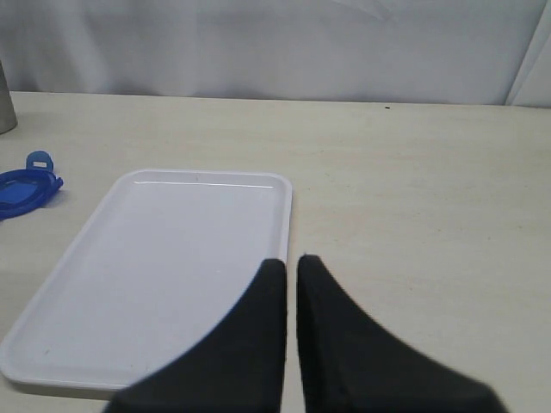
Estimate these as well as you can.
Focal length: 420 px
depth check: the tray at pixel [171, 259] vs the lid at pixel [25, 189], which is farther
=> The lid
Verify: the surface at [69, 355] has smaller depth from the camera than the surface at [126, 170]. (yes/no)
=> Yes
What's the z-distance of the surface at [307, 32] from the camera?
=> About 0.64 m
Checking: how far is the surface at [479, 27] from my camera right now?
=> About 0.61 m
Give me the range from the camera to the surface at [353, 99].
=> About 0.71 m
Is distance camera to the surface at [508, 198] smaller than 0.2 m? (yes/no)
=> No
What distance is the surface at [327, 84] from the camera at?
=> About 0.69 m
